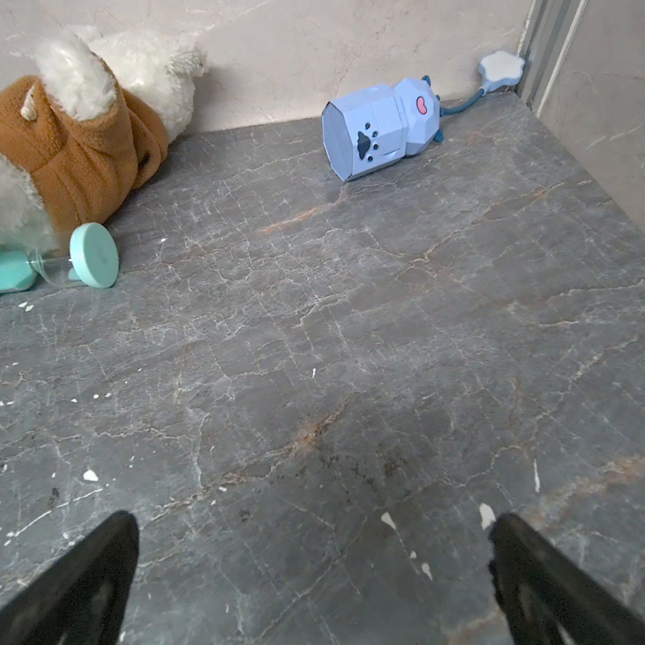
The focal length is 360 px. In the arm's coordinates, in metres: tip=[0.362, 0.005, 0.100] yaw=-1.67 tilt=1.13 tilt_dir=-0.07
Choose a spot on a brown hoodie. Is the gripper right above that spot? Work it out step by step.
Brown hoodie: at (62, 145)
Spot straight below the gripper: (324, 571)
Error right in the picture ~ -0.172 m
Error up in the picture ~ 0.227 m
Picture right, in the arm's axes = (cos(yaw), sin(yaw)) = (cos(-1.67), sin(-1.67)) = (-0.099, -0.995)
Picture up, in the arm's axes = (-sin(yaw), cos(yaw)) = (0.995, -0.099)
Move = error right * picture right + error up * picture up = -0.172 * (-0.099, -0.995) + 0.227 * (0.995, -0.099) = (0.243, 0.149) m
Target = tip + move = (0.362, 0.005) + (0.243, 0.149) = (0.605, 0.154) m
Length of the move = sqrt(0.243**2 + 0.149**2) = 0.285 m
Lined up (within 0.02 m)? 0.285 >= 0.02, so no
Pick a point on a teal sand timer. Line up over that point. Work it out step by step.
Teal sand timer: at (28, 267)
Spot straight below the gripper: (324, 571)
Error right in the picture ~ -0.210 m
Error up in the picture ~ 0.176 m
Picture right, in the arm's axes = (cos(yaw), sin(yaw)) = (cos(-1.67), sin(-1.67)) = (-0.099, -0.995)
Picture up, in the arm's axes = (-sin(yaw), cos(yaw)) = (0.995, -0.099)
Move = error right * picture right + error up * picture up = -0.210 * (-0.099, -0.995) + 0.176 * (0.995, -0.099) = (0.196, 0.192) m
Target = tip + move = (0.362, 0.005) + (0.196, 0.192) = (0.558, 0.197) m
Length of the move = sqrt(0.196**2 + 0.192**2) = 0.274 m
Already lined up (within 0.02 m)? 0.274 >= 0.02, so no
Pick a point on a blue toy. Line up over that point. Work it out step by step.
Blue toy: at (380, 130)
Spot straight below the gripper: (324, 571)
Error right in the picture ~ 0.054 m
Error up in the picture ~ 0.275 m
Picture right, in the arm's axes = (cos(yaw), sin(yaw)) = (cos(-1.67), sin(-1.67)) = (-0.099, -0.995)
Picture up, in the arm's axes = (-sin(yaw), cos(yaw)) = (0.995, -0.099)
Move = error right * picture right + error up * picture up = 0.054 * (-0.099, -0.995) + 0.275 * (0.995, -0.099) = (0.268, -0.081) m
Target = tip + move = (0.362, 0.005) + (0.268, -0.081) = (0.630, -0.076) m
Length of the move = sqrt(0.268**2 + (-0.081)**2) = 0.280 m
Already lined up (within 0.02 m)? 0.280 >= 0.02, so no
